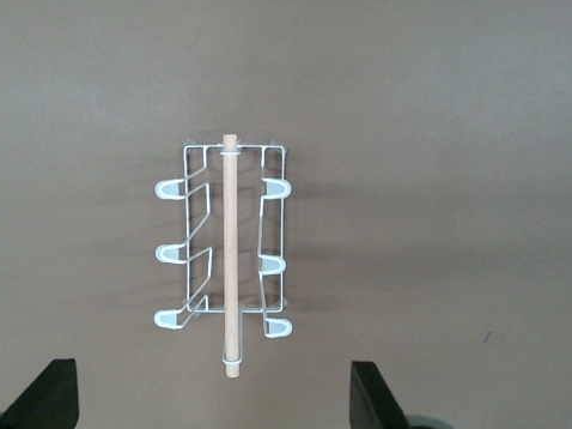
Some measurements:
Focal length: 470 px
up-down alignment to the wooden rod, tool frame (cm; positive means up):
10.8
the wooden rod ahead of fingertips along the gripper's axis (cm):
28.6
